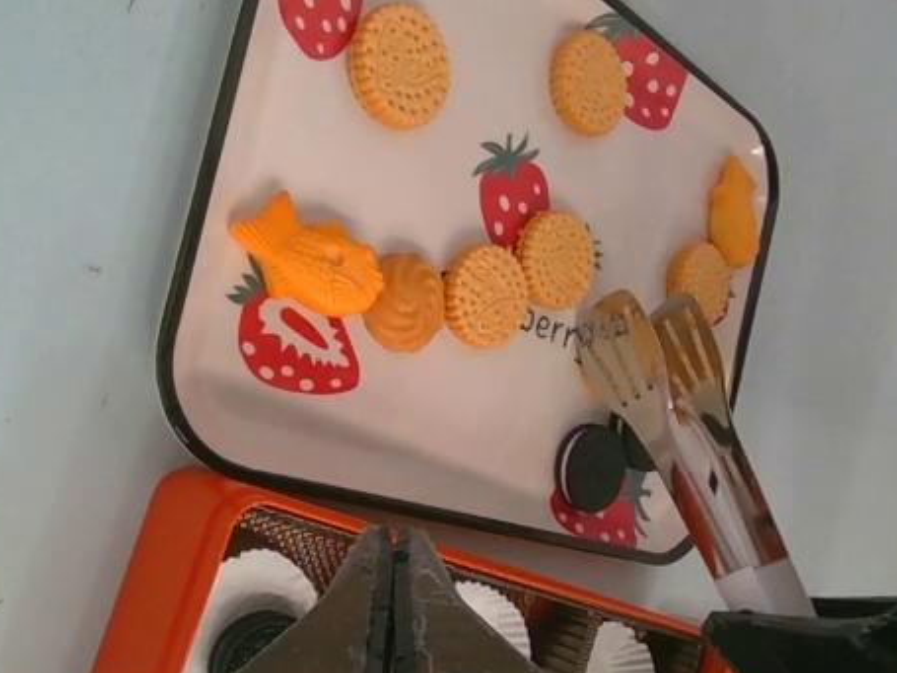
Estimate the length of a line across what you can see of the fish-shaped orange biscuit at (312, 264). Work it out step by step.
True size ≈ 6.0 cm
Edges: (239, 221), (373, 300)
Apparent size = √((373 - 239)² + (300 - 221)²) = 156 px
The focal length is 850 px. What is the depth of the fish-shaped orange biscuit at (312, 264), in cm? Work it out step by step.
Depth = focal length × true size / apparent size = 850 × 6.0 / 156 = 32.7 cm
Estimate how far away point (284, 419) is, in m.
0.340
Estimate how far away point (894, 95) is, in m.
0.615
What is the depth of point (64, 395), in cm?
28.9
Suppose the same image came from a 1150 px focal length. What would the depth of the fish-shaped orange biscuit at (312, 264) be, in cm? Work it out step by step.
Depth = focal length × true size / apparent size = 1150 × 6.0 / 156 = 44.2 cm
